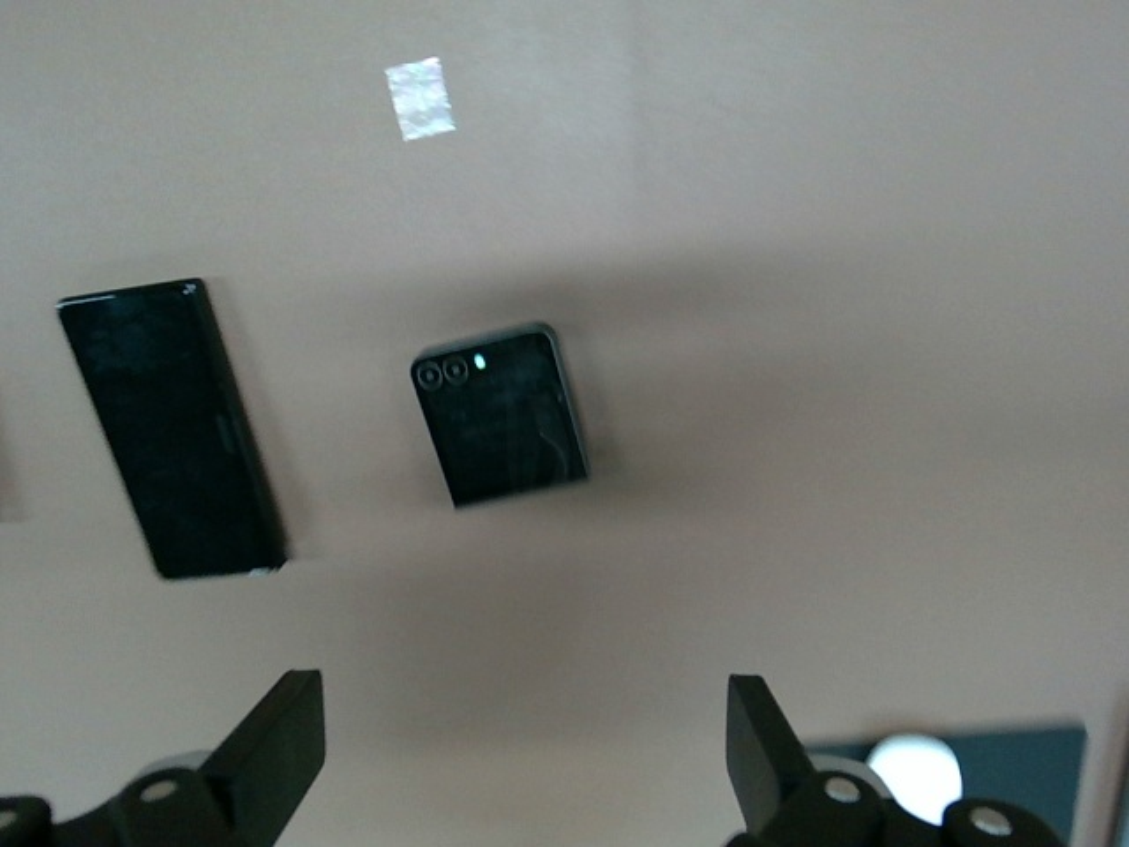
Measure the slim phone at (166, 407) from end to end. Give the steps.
Physical size: about 15.4 cm
Edges: (128, 287), (219, 573)
Size in the image = sqrt((219 - 128)^2 + (573 - 287)^2) = 300 px
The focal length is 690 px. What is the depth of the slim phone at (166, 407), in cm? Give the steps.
Distance = focal length * physical size / size in the image = 690 * 15.4 / 300 = 35.4 cm
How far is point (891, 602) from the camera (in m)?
0.38
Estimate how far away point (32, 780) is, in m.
0.44
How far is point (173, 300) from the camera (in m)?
0.32
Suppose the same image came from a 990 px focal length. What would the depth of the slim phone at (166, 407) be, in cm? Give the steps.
Distance = focal length * physical size / size in the image = 990 * 15.4 / 300 = 50.8 cm
